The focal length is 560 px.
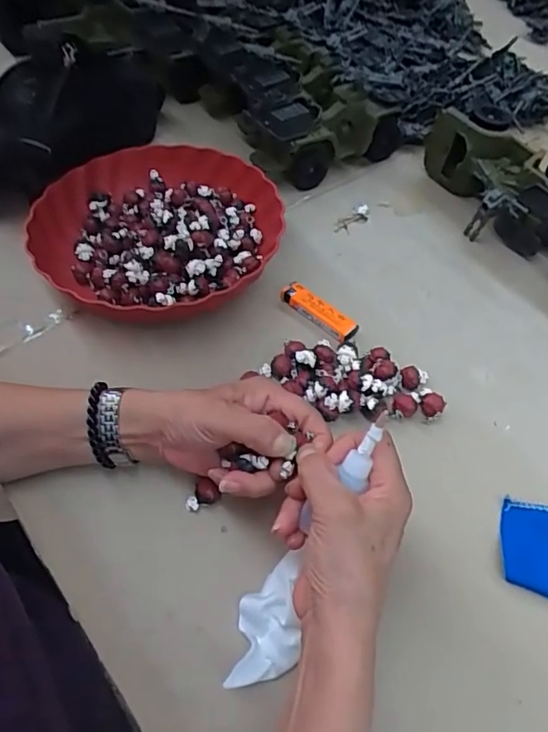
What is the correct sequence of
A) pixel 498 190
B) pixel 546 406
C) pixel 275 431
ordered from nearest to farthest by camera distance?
pixel 275 431 < pixel 546 406 < pixel 498 190

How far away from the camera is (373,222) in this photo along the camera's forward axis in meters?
0.627

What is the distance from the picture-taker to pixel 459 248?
24.00 inches

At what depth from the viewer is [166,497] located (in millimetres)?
435

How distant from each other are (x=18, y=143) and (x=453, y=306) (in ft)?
1.508

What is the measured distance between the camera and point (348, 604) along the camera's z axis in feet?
1.010

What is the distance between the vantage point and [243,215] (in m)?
0.588

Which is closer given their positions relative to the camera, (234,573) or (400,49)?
(234,573)

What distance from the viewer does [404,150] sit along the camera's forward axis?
70.1 cm

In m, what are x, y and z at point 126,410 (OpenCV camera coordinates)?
(-0.108, 0.032, 0.411)

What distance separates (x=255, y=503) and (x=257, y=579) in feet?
0.181

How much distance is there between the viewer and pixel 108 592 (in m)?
0.403

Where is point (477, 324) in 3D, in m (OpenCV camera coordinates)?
(0.201, -0.041, 0.554)

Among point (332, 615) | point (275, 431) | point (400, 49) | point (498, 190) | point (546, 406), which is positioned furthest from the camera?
point (400, 49)

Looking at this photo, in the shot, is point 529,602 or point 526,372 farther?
point 526,372

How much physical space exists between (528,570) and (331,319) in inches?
10.29

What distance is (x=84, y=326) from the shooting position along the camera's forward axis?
0.527 metres

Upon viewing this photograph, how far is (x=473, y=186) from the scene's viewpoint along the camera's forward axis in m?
0.633

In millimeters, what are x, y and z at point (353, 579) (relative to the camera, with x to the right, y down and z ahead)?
(44, 117, 309)

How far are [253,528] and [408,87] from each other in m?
0.572

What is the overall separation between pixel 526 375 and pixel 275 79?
0.407 metres

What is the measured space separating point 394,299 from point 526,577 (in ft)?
0.939
